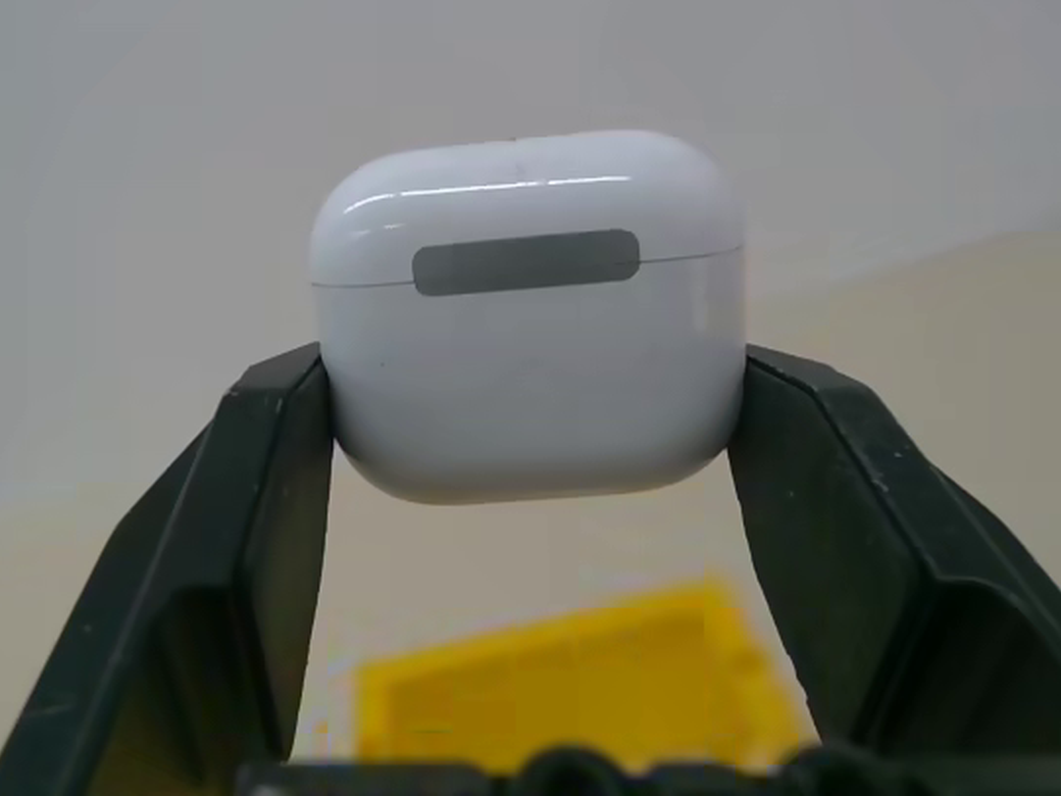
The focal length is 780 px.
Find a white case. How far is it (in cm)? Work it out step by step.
Pixel: (534, 297)
Opposite edges: (319, 333), (742, 302)
Apparent span = sqrt((742 - 319)**2 + (333 - 302)**2) = 424 px
Actual span ~ 4.7 cm
Depth = focal length * actual span / apparent span = 780 * 4.7 / 424 = 8.6 cm
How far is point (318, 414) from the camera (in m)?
0.09
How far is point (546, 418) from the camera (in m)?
0.09
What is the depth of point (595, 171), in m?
0.08
